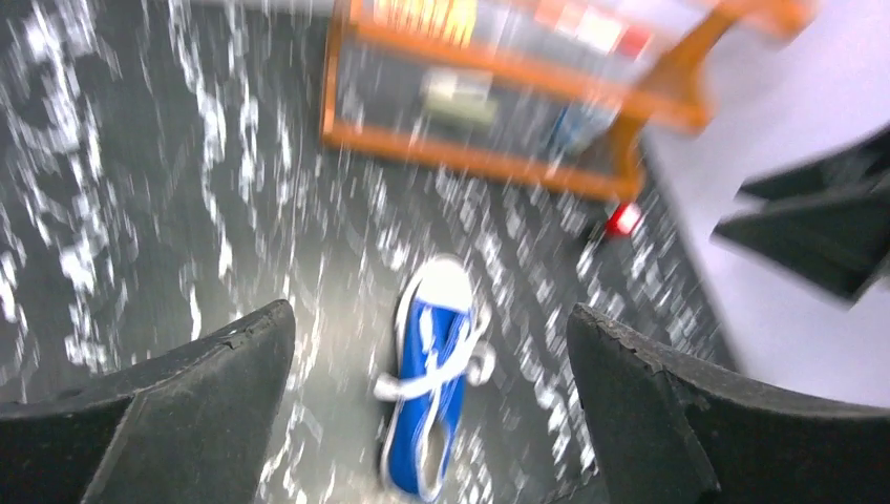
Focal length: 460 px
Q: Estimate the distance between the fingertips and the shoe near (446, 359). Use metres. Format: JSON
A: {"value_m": 0.335}
